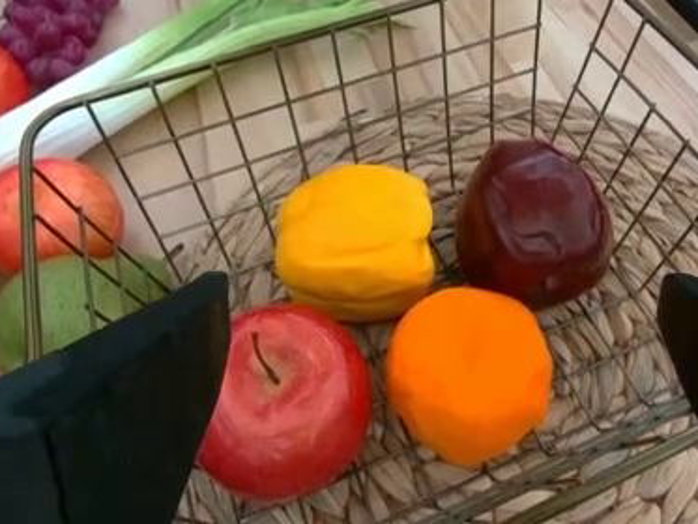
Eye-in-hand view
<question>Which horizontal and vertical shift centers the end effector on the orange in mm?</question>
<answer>right: 20, down: 98</answer>
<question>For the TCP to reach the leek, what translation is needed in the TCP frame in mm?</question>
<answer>left: 123, up: 19, forward: 378</answer>
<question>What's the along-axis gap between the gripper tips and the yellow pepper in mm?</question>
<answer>156</answer>
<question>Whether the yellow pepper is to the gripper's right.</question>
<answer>no</answer>
